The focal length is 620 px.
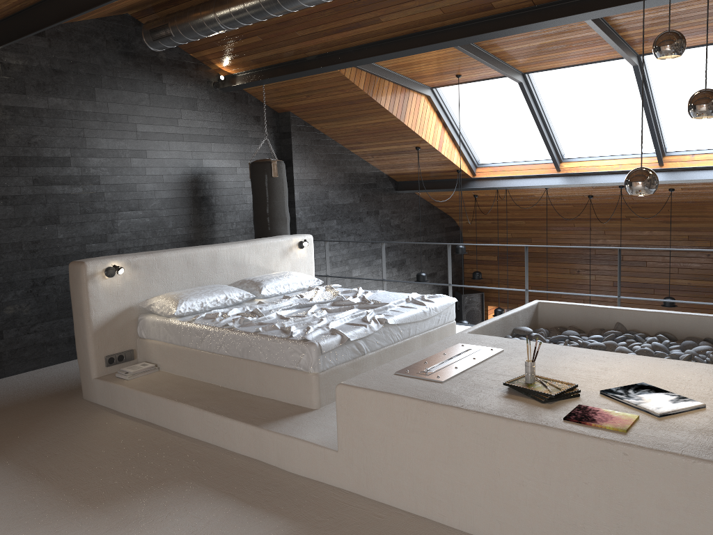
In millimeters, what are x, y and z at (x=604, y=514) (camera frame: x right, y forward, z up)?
(965, 2401, -965)

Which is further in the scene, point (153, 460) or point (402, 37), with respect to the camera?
point (402, 37)

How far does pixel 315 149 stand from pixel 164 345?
4516 mm

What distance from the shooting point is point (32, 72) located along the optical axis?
572 cm

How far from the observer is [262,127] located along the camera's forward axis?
8091 millimetres

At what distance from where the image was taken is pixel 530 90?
766 cm

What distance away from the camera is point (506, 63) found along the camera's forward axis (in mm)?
7096

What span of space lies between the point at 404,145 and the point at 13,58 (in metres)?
4.84

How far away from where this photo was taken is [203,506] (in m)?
3.16

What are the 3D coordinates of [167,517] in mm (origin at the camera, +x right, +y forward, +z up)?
(-938, 3062, -1244)

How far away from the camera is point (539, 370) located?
328 centimetres

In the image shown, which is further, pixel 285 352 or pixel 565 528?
pixel 285 352

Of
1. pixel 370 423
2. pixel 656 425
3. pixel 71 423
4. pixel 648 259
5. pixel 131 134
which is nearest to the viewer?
pixel 656 425

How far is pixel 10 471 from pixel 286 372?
1.72 m

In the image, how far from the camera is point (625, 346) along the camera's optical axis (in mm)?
4303

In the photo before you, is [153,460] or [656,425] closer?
[656,425]

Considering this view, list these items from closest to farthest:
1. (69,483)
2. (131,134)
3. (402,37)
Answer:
(69,483) → (402,37) → (131,134)

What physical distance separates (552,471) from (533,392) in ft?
1.38

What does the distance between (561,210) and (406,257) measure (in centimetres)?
265

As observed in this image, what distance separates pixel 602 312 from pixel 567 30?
292cm

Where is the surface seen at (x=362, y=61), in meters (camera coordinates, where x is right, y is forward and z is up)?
(0.06, 6.19, 2.05)

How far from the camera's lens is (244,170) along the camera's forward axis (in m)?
7.87

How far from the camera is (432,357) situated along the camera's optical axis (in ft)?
11.8
